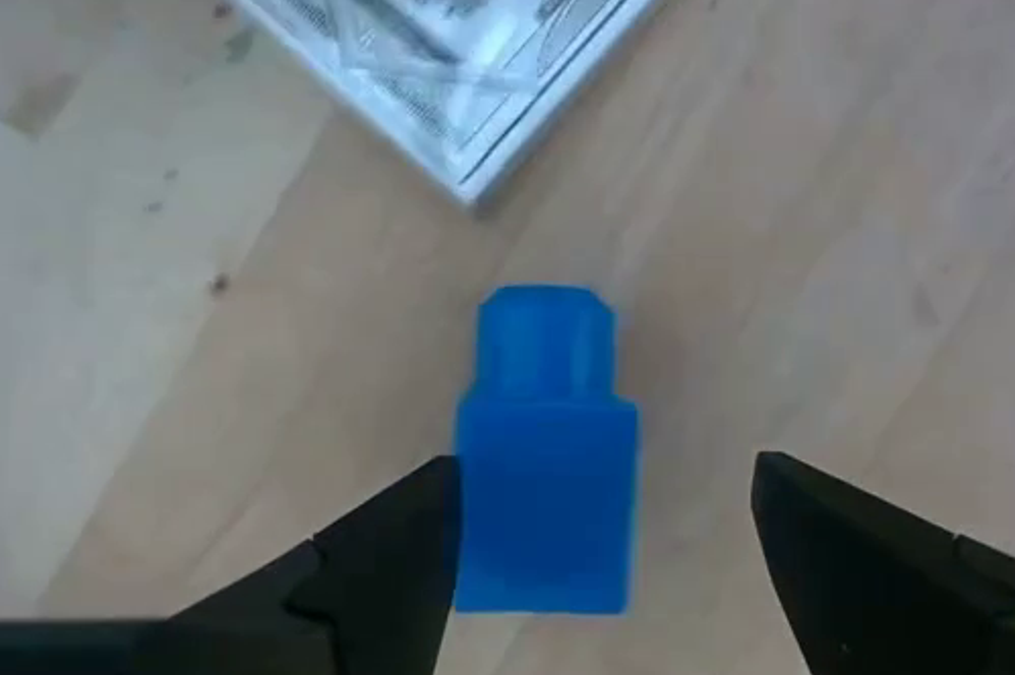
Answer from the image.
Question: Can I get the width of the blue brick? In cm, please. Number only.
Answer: 3.2

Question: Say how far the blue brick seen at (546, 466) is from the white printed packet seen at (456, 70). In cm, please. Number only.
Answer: 7.3

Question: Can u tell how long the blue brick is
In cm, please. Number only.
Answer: 5.8

